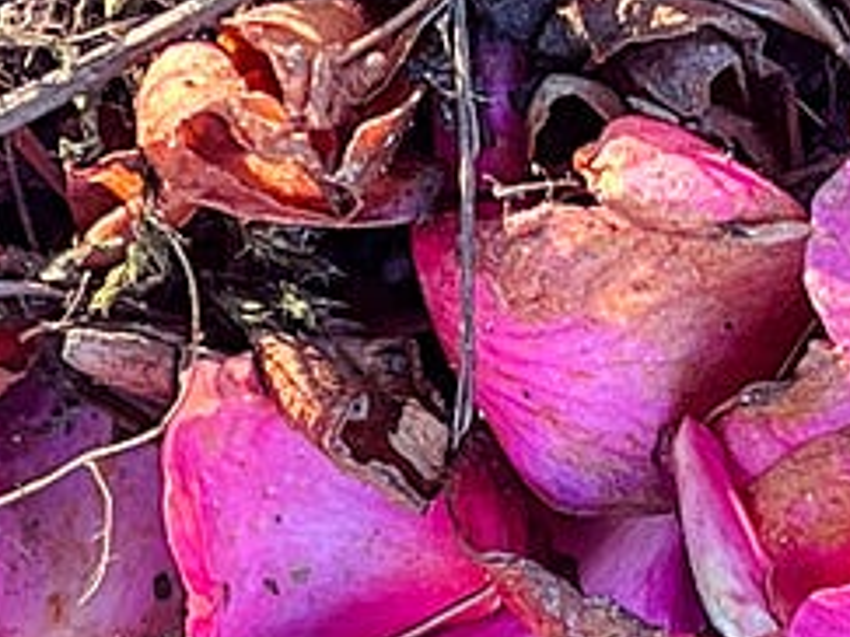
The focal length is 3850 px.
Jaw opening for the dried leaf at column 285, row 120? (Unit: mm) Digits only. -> 21
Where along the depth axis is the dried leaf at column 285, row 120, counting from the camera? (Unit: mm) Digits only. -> 296
